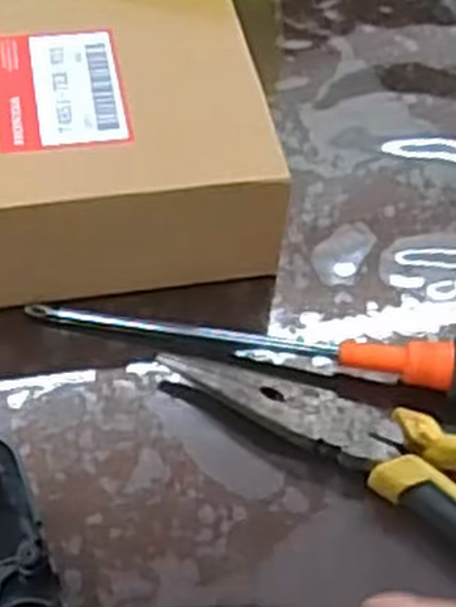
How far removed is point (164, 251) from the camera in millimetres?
385

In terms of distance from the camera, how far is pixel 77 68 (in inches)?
16.23

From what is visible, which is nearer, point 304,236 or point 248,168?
point 248,168

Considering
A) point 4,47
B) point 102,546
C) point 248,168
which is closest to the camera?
point 102,546

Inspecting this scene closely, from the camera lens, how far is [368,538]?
0.345 m

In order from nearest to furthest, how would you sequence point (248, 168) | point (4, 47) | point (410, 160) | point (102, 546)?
point (102, 546) → point (248, 168) → point (4, 47) → point (410, 160)

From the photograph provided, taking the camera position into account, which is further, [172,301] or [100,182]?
[172,301]

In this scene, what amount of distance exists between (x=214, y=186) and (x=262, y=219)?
0.025 metres

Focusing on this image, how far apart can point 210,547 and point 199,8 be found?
232mm

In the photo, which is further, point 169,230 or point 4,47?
point 4,47

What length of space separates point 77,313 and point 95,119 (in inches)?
2.98

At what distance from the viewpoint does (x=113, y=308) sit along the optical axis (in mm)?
406

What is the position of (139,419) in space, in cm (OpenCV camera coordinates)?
(-3.3, 4.3, 37.0)

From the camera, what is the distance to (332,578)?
1.099 feet

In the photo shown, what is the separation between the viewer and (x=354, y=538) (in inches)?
13.59

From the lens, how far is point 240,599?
1.079ft

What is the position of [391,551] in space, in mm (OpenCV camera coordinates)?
(56, 86, 342)

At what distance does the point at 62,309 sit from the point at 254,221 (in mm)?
83

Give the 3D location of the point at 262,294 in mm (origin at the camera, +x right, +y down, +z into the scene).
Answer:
(14, -3, 411)

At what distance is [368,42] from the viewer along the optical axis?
0.523m

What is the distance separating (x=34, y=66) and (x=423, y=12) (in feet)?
0.757

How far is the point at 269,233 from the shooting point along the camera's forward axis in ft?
1.271

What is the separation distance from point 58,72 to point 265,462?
0.587ft
